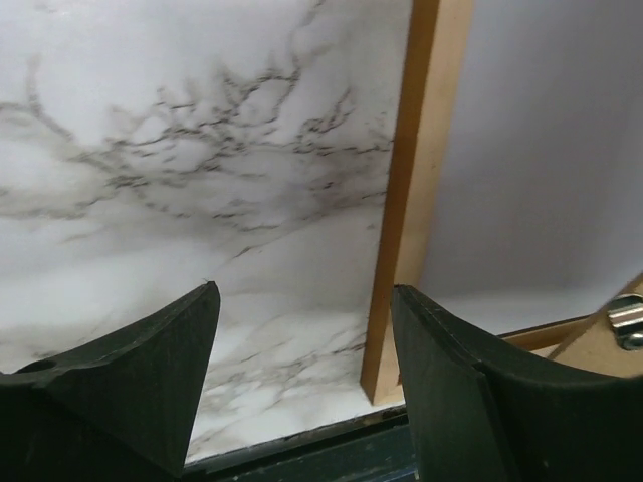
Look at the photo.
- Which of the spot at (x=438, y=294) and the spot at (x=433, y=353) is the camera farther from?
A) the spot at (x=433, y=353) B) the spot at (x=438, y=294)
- B) the spot at (x=438, y=294)
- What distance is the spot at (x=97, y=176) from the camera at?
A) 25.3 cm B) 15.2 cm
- B) 15.2 cm
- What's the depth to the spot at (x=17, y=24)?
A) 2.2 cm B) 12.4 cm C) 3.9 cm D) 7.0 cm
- B) 12.4 cm
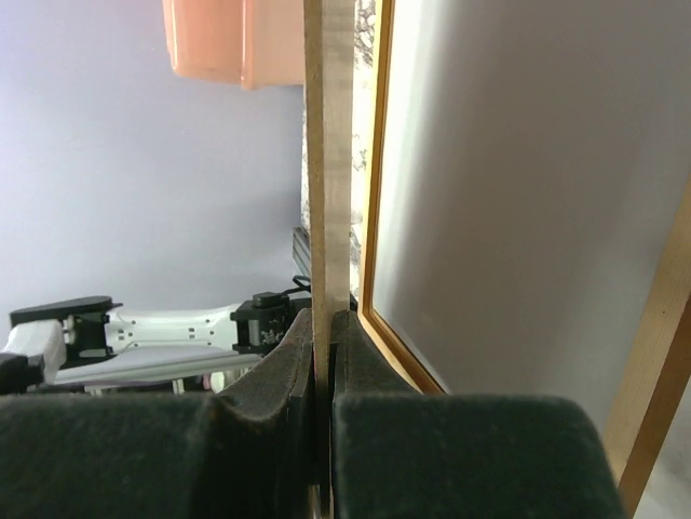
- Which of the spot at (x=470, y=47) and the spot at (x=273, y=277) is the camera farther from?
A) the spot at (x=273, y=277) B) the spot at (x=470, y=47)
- A) the spot at (x=273, y=277)
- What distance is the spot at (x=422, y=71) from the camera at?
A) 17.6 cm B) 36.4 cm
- B) 36.4 cm
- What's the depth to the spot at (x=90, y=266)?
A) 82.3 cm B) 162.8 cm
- A) 82.3 cm
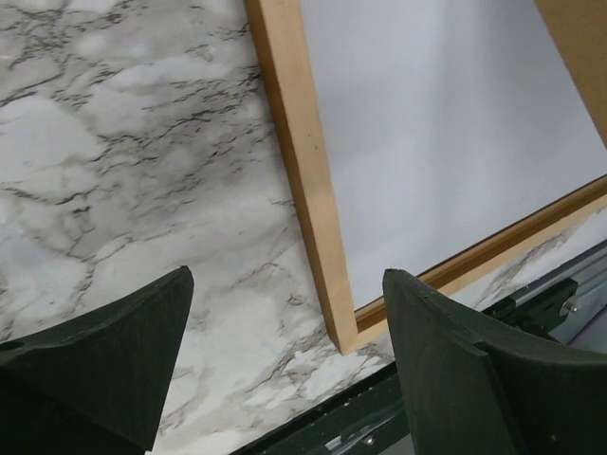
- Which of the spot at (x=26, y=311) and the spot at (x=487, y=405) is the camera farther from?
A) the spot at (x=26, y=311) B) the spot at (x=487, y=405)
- A) the spot at (x=26, y=311)
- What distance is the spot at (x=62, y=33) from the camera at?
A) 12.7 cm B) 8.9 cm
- A) 12.7 cm
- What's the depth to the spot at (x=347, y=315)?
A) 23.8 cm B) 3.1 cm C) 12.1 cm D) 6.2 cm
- A) 23.8 cm
